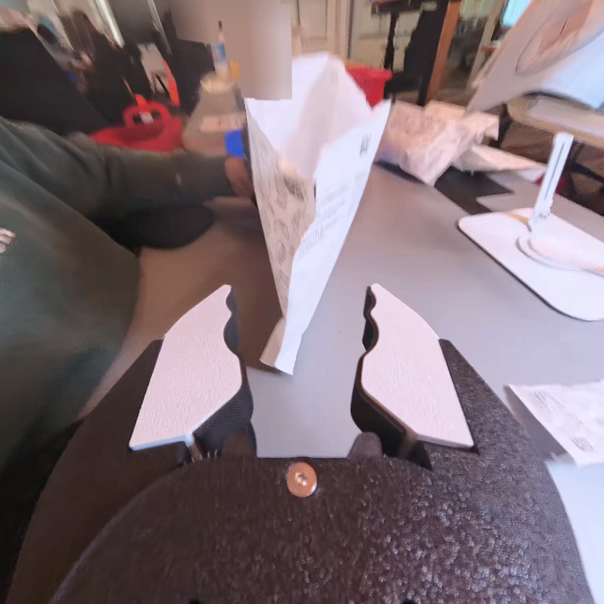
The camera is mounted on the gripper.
Q1. How far from the spot at pixel 64,24 is the spot at pixel 464,392? In m, please. Digits only.
A1. 4.809

Q2. Hey, which is nearer the camera, the spot at pixel 298,358 or the spot at pixel 64,24?
A2. spot at pixel 298,358

Q3. Is the spot at pixel 249,327 or is the spot at pixel 464,392 the farther one from the camera?
A3. spot at pixel 249,327

Q4. What distance is the spot at pixel 428,314 from the camera at? In m, please. Digits only.
A4. 0.297

Q5. How far is the spot at pixel 298,358 away from the spot at pixel 428,314? In m, please. Digits only.
A5. 0.162

Q6. Let me know the depth of the spot at pixel 151,76. In m, please. Digits only.
A6. 3.811

Q7. Please report the distance between the lens and the spot at pixel 501,458. In m, please. Digits only.
A7. 0.056

Q8. Could you tell me how far apart the spot at pixel 249,327 and the spot at pixel 501,458 really are? In m, please. Digits only.
A8. 0.260

